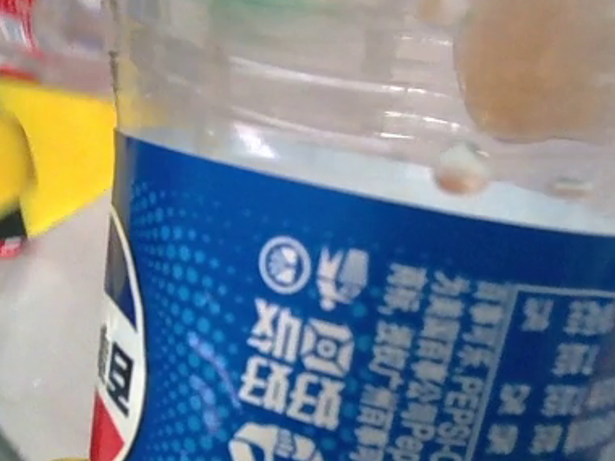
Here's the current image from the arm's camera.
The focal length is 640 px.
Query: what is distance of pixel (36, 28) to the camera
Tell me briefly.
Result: 0.395 metres, roughly.
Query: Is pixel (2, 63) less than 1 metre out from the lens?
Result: yes
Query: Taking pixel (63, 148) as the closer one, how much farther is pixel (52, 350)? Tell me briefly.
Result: That's about 0.213 metres.
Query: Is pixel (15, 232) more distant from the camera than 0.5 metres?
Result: no
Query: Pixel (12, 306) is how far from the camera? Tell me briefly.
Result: Somewhere near 0.466 metres.
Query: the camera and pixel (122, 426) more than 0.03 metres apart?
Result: yes
